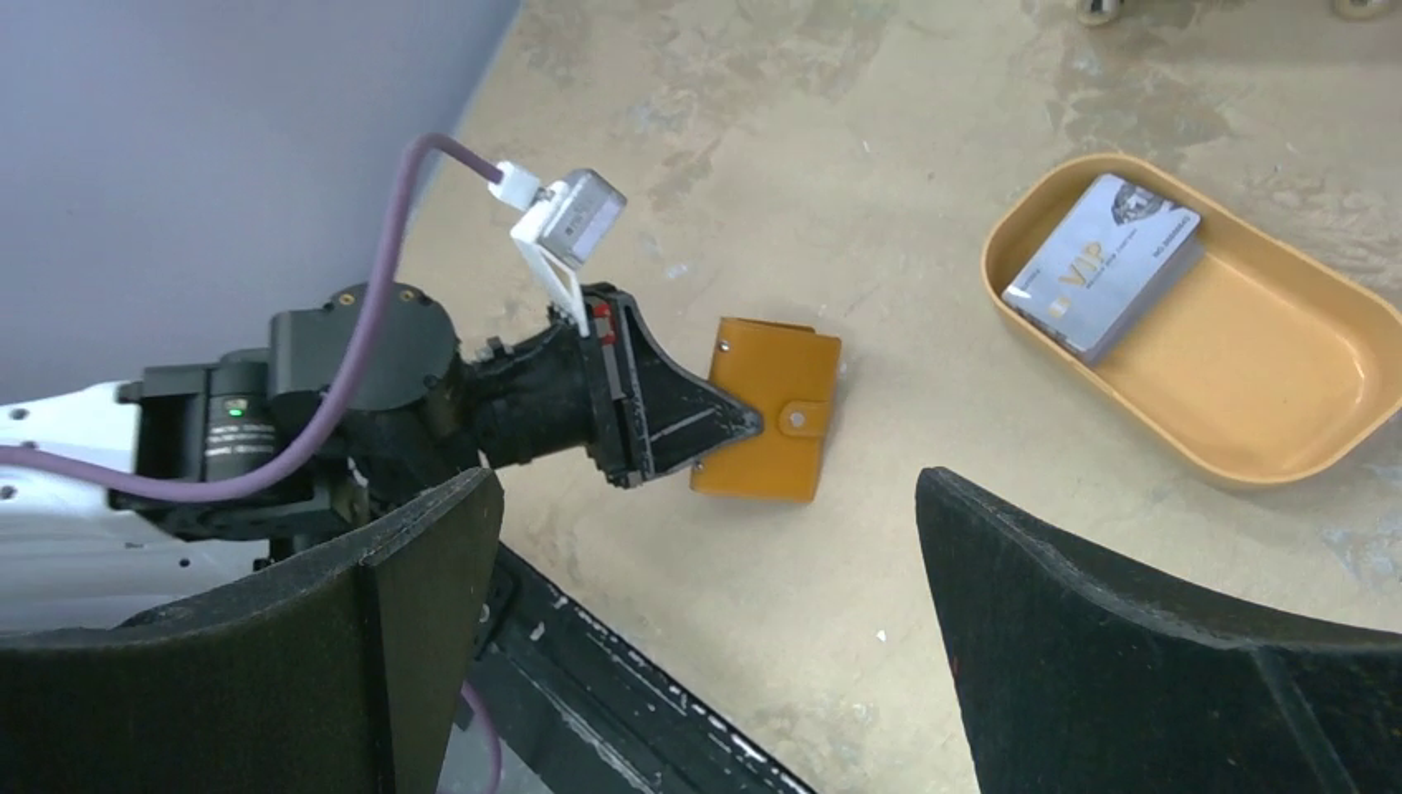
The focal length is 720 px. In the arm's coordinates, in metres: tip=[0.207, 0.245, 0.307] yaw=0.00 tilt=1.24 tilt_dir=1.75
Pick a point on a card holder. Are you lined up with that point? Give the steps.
Card holder: at (771, 356)
Going straight down, the gripper lands at: (961, 575)
Offset right in the image ≈ -0.081 m
Offset up in the image ≈ 0.122 m
Image right, in the arm's axes = (cos(yaw), sin(yaw)) = (cos(0.00), sin(0.00)) = (1.000, 0.000)
Image up, in the arm's axes = (-sin(yaw), cos(yaw)) = (0.000, 1.000)
Move = offset right × image right + offset up × image up = -0.081 × (1.000, 0.000) + 0.122 × (0.000, 1.000) = (-0.081, 0.122) m
New position = tip + move = (0.207, 0.245) + (-0.081, 0.122) = (0.126, 0.367) m
Distance to move = √((-0.081)² + 0.122²) = 0.146 m
Lined up (within 0.02 m)? 0.146 ≥ 0.02, so no
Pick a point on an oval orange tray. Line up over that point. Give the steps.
Oval orange tray: at (1254, 371)
Going straight down, the gripper lands at: (961, 575)
Offset right in the image ≈ 0.153 m
Offset up in the image ≈ 0.092 m
Image right, in the arm's axes = (cos(yaw), sin(yaw)) = (cos(0.00), sin(0.00)) = (1.000, 0.000)
Image up, in the arm's axes = (-sin(yaw), cos(yaw)) = (0.000, 1.000)
Move = offset right × image right + offset up × image up = 0.153 × (1.000, 0.000) + 0.092 × (0.000, 1.000) = (0.153, 0.092) m
New position = tip + move = (0.207, 0.245) + (0.153, 0.092) = (0.360, 0.337) m
Distance to move = √(0.153² + 0.092²) = 0.179 m
Lined up already (within 0.02 m)? 0.179 ≥ 0.02, so no
